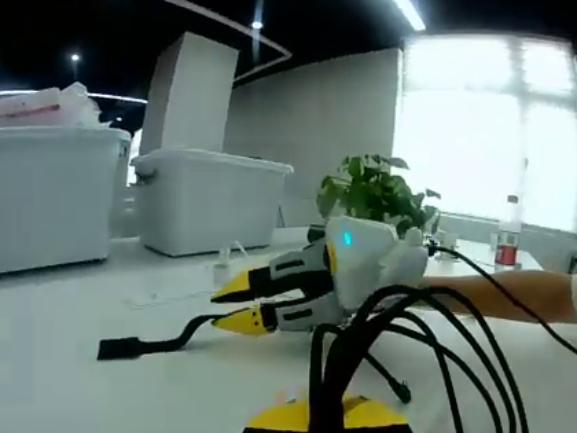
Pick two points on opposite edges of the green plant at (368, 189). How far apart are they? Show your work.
Real span ~ 35.3 cm
Edge pixels: (325, 179), (423, 202)
Apparent span = sqrt((423 - 325)**2 + (202 - 179)**2) = 101 px
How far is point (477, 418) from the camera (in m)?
0.19
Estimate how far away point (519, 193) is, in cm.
200.2
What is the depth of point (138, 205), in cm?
63.5
